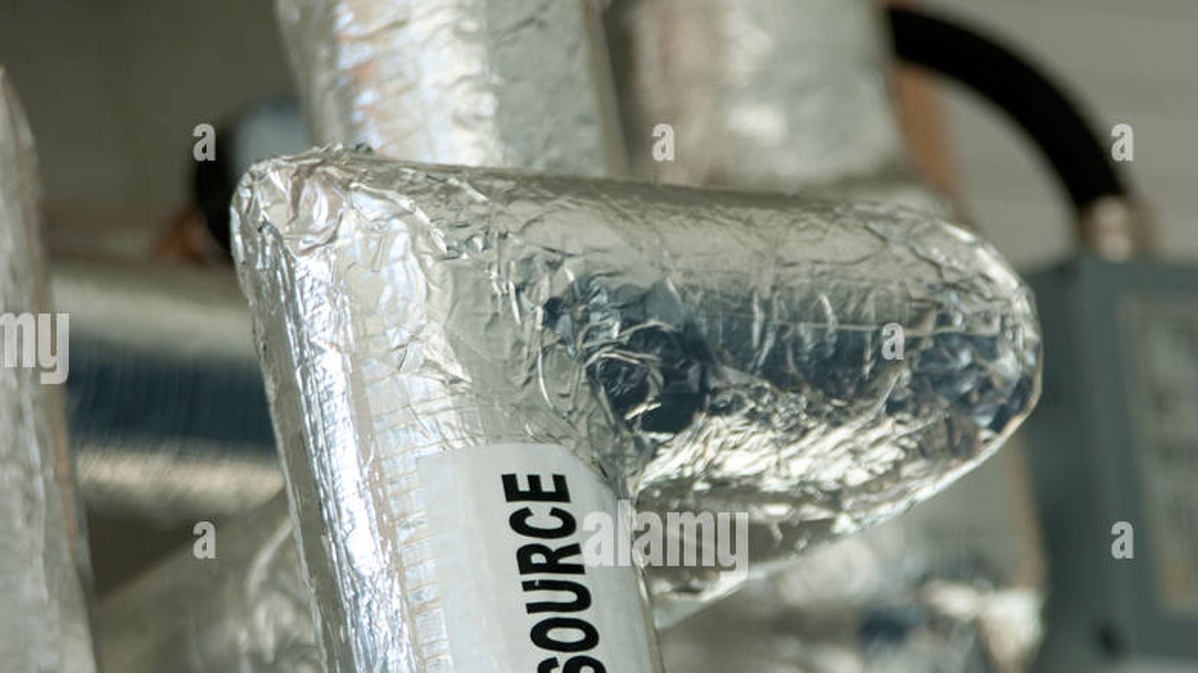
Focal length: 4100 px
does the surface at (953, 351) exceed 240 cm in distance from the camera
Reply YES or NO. NO
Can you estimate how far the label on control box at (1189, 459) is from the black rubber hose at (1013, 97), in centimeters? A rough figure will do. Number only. 15
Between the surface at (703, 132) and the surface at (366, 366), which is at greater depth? surface at (703, 132)
